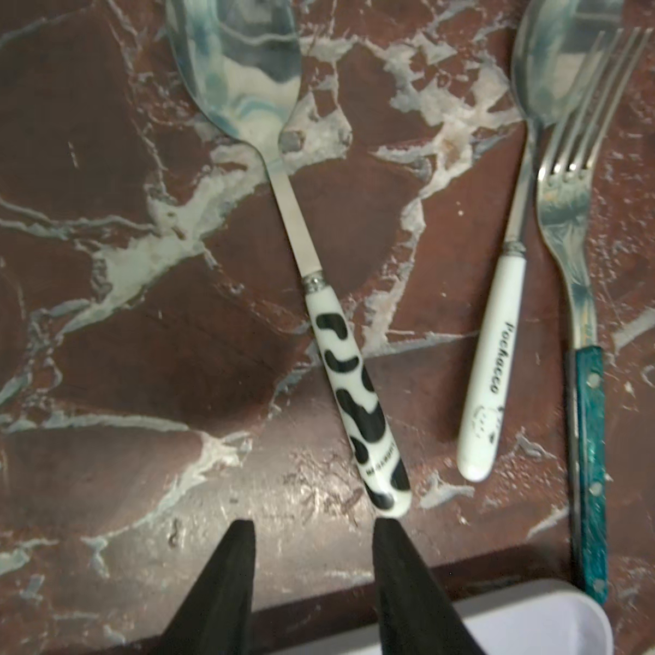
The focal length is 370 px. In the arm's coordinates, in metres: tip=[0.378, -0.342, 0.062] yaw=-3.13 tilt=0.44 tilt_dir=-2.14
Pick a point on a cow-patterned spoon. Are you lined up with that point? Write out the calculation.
Cow-patterned spoon: at (349, 368)
Spot straight below the gripper: (285, 460)
Offset right in the image: about 0.019 m
Offset up in the image: about 0.034 m
Image right, in the arm's axes = (cos(yaw), sin(yaw)) = (cos(-3.13), sin(-3.13)) = (-1.000, -0.012)
Image up, in the arm's axes = (-sin(yaw), cos(yaw)) = (0.012, -1.000)
Move = offset right * image right + offset up * image up = 0.019 * (-1.000, -0.012) + 0.034 * (0.012, -1.000) = (-0.019, -0.034) m
New position = tip + move = (0.378, -0.342) + (-0.019, -0.034) = (0.359, -0.376) m
Distance to move = sqrt((-0.019)^2 + (-0.034)^2) = 0.039 m
Lined up (within 0.02 m)? 0.039 >= 0.02, so no
